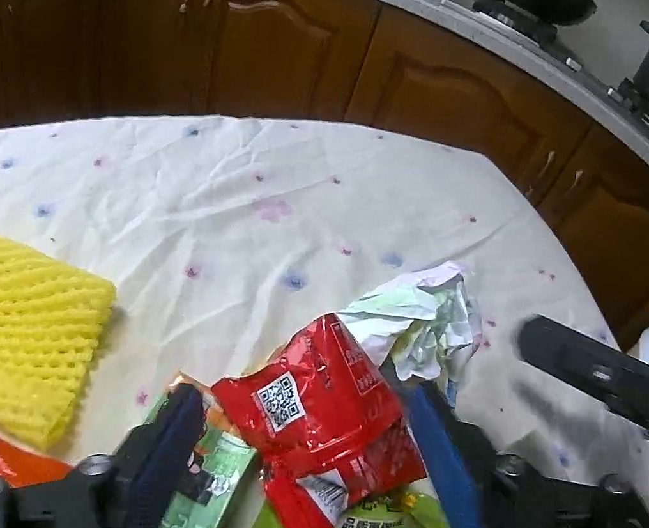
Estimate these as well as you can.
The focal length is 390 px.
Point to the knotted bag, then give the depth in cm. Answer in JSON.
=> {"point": null, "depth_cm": null}
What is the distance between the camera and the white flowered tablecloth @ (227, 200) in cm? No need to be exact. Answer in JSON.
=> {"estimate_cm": 26}
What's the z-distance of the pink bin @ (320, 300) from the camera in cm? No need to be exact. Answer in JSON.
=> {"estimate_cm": null}
